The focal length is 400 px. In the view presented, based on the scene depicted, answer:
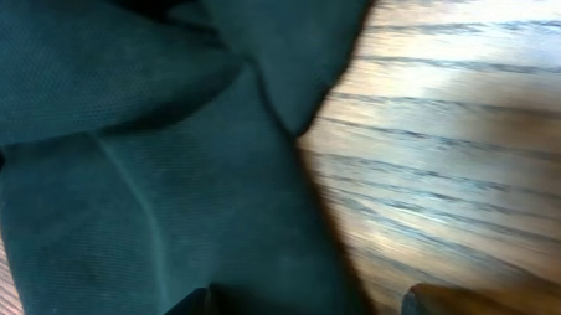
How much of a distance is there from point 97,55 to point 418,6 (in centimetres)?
7.4

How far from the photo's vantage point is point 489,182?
87 millimetres

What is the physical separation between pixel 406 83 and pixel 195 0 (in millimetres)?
63

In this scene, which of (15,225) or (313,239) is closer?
(313,239)

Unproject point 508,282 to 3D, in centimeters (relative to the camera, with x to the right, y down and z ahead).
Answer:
(5.1, 2.8, 8.6)

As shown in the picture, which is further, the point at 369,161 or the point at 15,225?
the point at 15,225

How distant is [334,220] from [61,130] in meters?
0.070

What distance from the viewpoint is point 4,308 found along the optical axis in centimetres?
19.1

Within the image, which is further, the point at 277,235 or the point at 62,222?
the point at 62,222

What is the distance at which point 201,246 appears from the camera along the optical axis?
10.4cm

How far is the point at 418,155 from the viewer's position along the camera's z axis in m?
0.095

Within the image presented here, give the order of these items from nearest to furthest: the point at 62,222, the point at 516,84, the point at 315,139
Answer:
the point at 516,84
the point at 315,139
the point at 62,222

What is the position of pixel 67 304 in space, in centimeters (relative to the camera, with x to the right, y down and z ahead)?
(-6.4, 4.5, 12.5)

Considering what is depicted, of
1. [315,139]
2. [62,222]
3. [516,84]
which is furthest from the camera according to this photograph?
[62,222]

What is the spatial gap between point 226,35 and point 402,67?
0.156 ft

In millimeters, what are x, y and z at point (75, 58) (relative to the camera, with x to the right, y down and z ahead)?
(-44, -21, 89)

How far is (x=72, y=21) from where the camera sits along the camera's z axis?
0.090 metres

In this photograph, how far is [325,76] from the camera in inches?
4.01

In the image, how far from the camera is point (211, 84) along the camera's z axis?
103 millimetres

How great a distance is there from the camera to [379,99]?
0.324 ft

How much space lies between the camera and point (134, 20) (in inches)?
3.87

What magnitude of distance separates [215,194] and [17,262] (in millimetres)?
78
